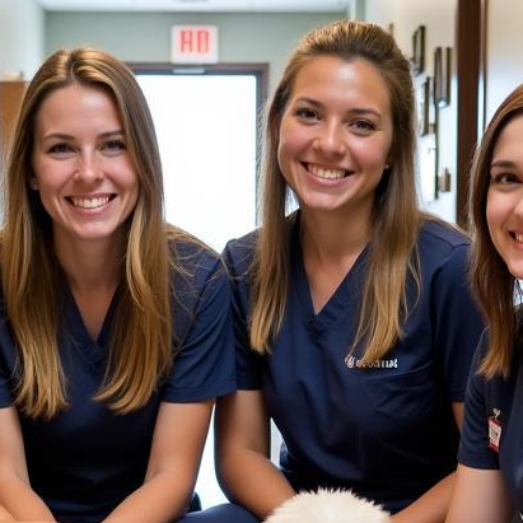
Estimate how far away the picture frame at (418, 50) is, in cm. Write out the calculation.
Endpoints: (419, 25), (417, 75)
True span ≈ 26.1 cm
Apparent span = √((419 - 417)² + (75 - 25)²) = 50 px
Focal length ≈ 1450 px
Depth = focal length × true span / apparent span = 1450 × 26.1 / 50 = 756.9 cm
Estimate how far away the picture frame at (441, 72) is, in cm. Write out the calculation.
Endpoints: (442, 47), (441, 106)
True span ≈ 26.9 cm
Apparent span = √((442 - 441)² + (106 - 47)²) = 59 px
Depth = focal length × true span / apparent span = 1450 × 26.9 / 59 = 661.1 cm
